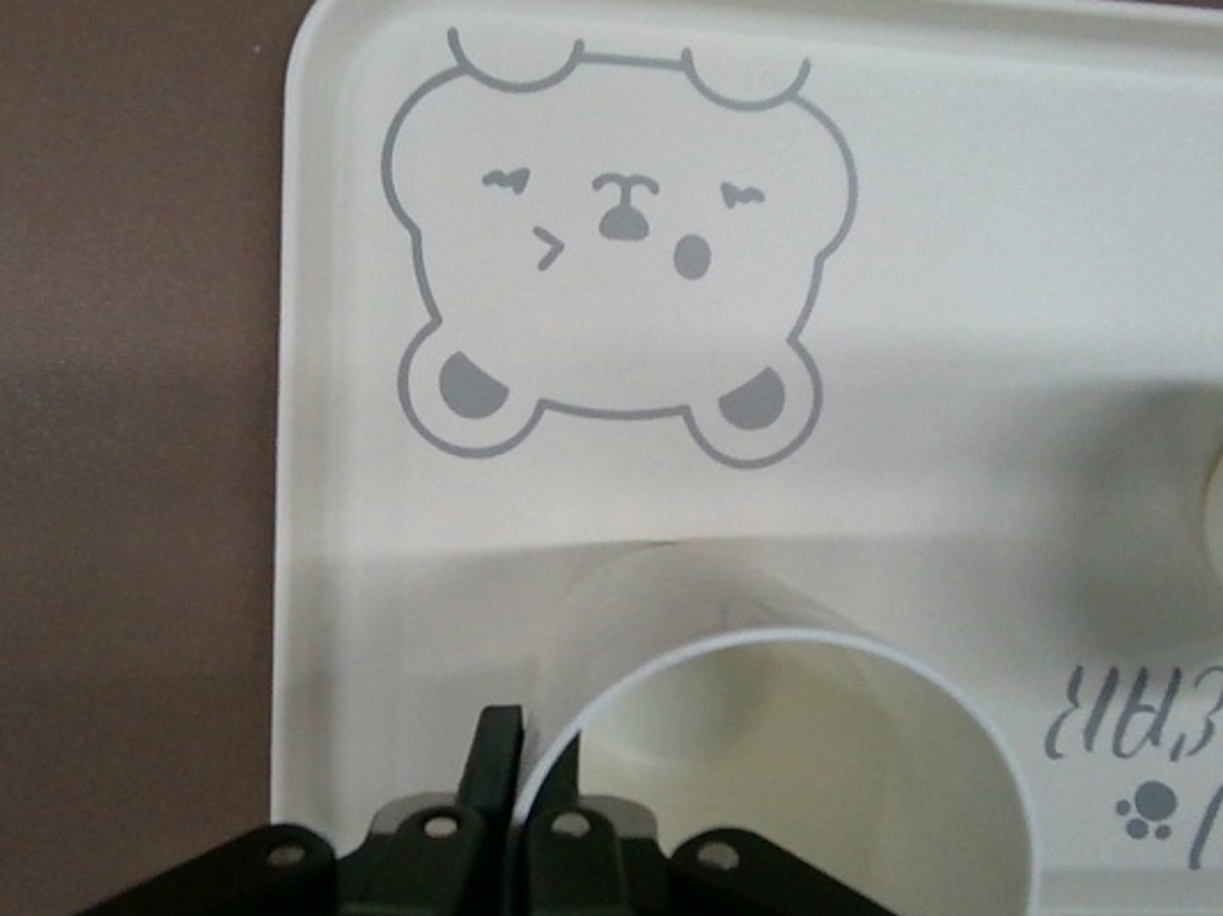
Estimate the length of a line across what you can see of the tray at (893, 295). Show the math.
True span ~ 21.5 cm
Edges: (281, 447), (1210, 468)
Span in the image = sqrt((1210 - 281)**2 + (468 - 447)**2) = 929 px
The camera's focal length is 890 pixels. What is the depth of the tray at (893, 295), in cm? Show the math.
Distance = focal length * true span / span in the image = 890 * 21.5 / 929 = 20.6 cm
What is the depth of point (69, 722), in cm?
19.4
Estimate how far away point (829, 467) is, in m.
0.20
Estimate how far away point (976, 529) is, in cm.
20.8
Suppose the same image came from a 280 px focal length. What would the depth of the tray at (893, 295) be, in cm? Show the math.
Distance = focal length * true span / span in the image = 280 * 21.5 / 929 = 6.5 cm
